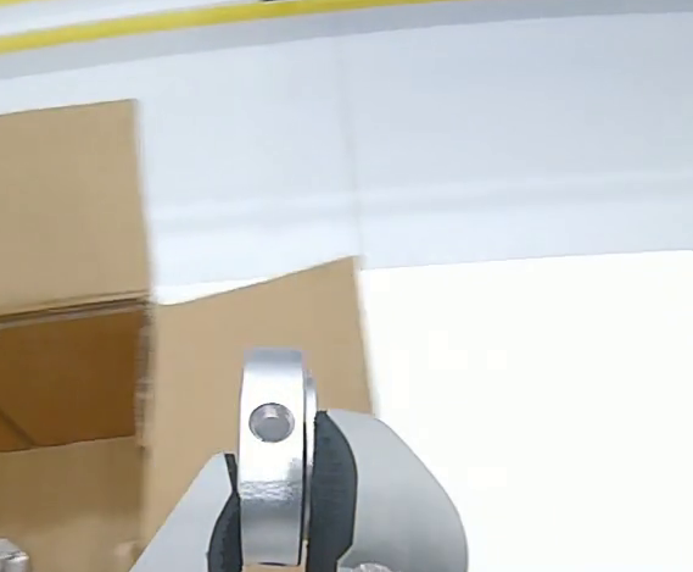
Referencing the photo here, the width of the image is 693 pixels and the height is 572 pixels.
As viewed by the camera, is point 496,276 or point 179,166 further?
point 179,166

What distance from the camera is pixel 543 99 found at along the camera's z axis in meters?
1.731

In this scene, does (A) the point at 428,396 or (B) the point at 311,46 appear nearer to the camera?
(A) the point at 428,396

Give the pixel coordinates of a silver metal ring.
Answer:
[270,466]

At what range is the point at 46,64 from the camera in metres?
1.931

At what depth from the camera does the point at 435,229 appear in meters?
1.422

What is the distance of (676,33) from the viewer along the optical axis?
1932mm

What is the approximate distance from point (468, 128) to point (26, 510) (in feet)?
4.831

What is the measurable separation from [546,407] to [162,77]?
1712mm

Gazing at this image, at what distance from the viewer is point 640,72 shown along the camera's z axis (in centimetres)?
180.4

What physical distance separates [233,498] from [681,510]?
429 millimetres

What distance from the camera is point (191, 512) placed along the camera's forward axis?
99mm

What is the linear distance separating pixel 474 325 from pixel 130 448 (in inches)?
12.07

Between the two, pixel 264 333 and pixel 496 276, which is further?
pixel 496 276

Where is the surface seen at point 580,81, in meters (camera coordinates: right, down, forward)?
(0.631, -0.539, 1.778)

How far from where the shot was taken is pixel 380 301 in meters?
0.539

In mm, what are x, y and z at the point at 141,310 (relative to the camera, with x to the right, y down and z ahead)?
(-120, 16, 343)

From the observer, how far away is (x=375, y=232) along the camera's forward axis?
1424mm
